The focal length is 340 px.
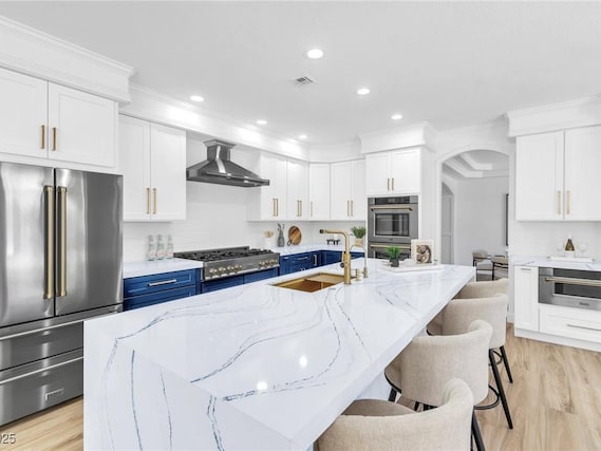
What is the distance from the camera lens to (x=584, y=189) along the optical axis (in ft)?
12.2

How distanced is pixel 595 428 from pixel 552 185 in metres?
2.61

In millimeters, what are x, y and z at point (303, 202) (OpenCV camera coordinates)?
(47, -373, 5467)

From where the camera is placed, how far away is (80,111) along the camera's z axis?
2.56 meters

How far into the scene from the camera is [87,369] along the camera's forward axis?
1364 millimetres

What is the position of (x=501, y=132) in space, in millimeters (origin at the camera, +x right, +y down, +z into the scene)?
(2591, -1200, 4431)

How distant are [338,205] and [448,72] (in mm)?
2834

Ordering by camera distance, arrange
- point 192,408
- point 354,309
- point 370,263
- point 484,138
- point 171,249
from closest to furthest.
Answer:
point 192,408 < point 354,309 < point 370,263 < point 171,249 < point 484,138

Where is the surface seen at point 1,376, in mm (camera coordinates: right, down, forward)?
(-1865, 943, 2070)

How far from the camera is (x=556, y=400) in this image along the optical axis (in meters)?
2.50

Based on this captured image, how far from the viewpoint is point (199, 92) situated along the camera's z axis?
3.31m

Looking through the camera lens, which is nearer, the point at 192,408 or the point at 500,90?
the point at 192,408

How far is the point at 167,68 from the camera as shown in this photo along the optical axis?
280cm

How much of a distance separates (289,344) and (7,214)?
206 cm

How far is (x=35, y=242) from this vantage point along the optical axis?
85.6 inches

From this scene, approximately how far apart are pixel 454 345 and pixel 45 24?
3047mm

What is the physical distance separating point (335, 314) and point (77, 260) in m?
1.96

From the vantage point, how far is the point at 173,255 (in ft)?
12.5

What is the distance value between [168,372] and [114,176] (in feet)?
7.05

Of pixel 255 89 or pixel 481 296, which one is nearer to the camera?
pixel 481 296

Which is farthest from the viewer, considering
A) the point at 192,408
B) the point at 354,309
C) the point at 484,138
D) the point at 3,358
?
the point at 484,138

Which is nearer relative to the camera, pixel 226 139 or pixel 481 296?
pixel 481 296

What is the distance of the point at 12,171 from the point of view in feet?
6.84
